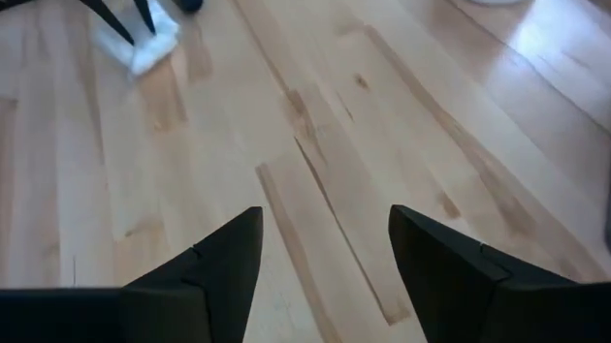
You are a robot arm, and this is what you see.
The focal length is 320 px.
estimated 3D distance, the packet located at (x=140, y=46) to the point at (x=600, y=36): 47.3 cm
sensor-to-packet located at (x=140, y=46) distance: 35.3 cm
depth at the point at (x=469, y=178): 25.2 cm
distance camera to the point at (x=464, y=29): 32.7 cm
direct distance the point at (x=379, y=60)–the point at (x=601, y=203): 21.6 cm
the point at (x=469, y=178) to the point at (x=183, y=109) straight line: 27.2 cm
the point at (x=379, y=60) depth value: 31.9 cm
